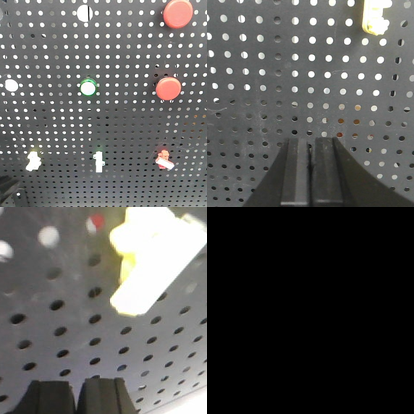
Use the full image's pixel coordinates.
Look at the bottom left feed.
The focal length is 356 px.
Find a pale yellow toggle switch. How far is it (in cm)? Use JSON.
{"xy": [153, 250], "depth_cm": 12.7}
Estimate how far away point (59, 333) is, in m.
0.164
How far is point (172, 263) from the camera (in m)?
0.136
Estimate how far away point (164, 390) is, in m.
0.250
